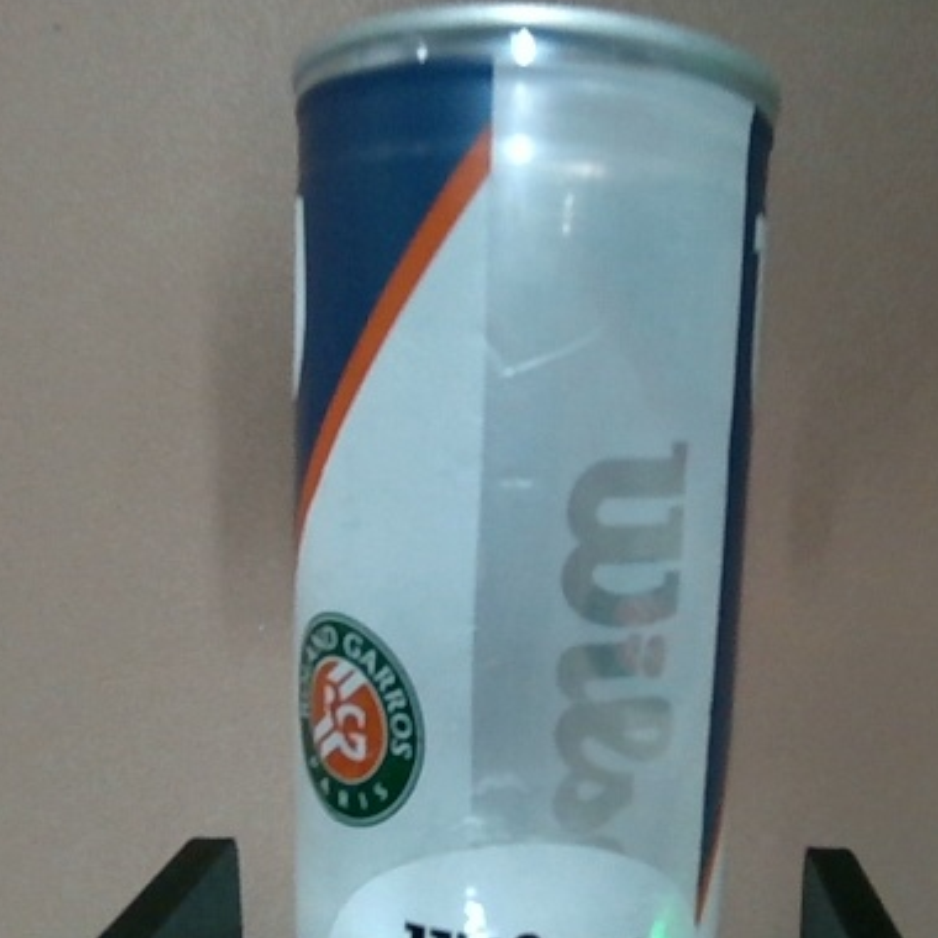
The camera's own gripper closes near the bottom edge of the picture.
Operator: Give the horizontal offset in the image from the fingertips to the can at (529, 206).
Robot: right: 0.004 metres
Operator: Tell me whether the can at (529, 206) is above or below the gripper axis in the wrist view, and how far.
Robot: up: 0.106 metres
